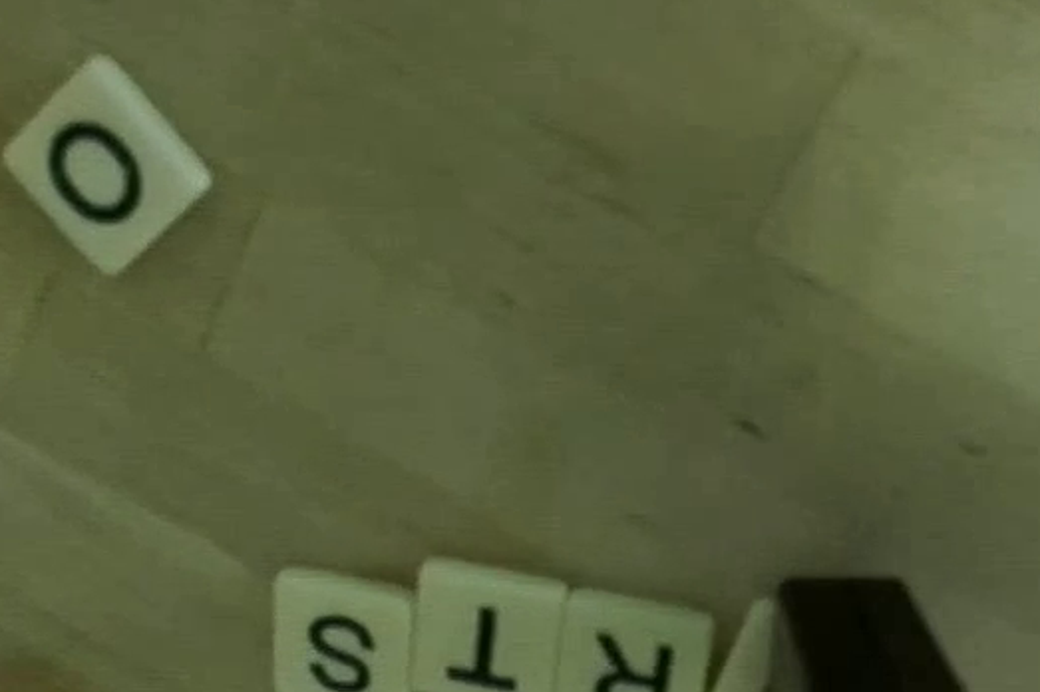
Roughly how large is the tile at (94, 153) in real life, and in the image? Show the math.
Physical span ≈ 1.9 cm
Opposite edges: (46, 103), (166, 228)
Span in the image = √((166 - 46)² + (228 - 103)²) = 173 px
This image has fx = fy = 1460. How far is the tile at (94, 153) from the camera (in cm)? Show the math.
Distance = focal length × physical span / span in the image = 1460 × 1.9 / 173 = 16.0 cm
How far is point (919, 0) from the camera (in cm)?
14.6
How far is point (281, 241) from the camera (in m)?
0.17
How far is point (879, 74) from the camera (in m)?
0.15
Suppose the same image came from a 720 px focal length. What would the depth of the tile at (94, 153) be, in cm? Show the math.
Distance = focal length × physical span / span in the image = 720 × 1.9 / 173 = 7.9 cm
